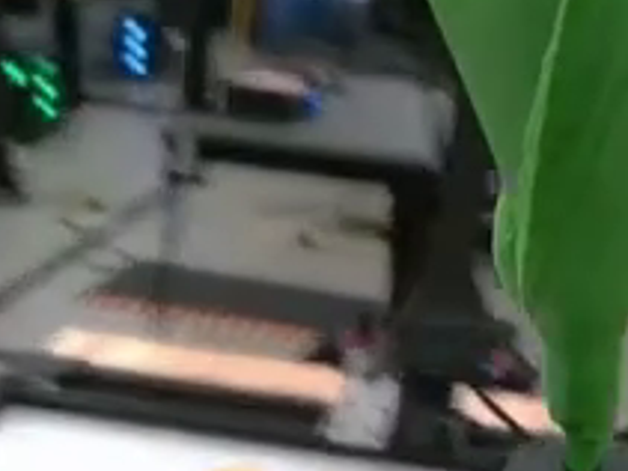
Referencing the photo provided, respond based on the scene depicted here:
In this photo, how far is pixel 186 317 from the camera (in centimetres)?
345.6

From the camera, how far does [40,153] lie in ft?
17.507

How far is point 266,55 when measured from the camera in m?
1.453

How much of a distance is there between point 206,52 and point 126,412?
74.8 centimetres

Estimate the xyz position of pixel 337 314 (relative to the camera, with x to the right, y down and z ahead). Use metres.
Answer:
(0.096, 0.292, 3.566)

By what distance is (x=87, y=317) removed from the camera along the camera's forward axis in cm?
339.2

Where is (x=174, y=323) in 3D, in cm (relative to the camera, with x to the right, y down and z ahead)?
(-46.1, 30.5, 339.2)

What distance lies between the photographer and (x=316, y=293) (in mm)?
3758

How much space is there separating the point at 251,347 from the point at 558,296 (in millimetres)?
3179

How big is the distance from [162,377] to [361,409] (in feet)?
0.637

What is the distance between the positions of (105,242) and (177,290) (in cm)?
57.7

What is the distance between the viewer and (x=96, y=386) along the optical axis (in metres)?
0.920

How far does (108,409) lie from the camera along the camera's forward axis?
0.879m

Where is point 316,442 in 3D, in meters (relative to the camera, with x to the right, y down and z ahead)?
(0.004, 0.181, 0.843)

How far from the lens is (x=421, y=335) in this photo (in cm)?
80.7

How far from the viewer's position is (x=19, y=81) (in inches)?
212.04
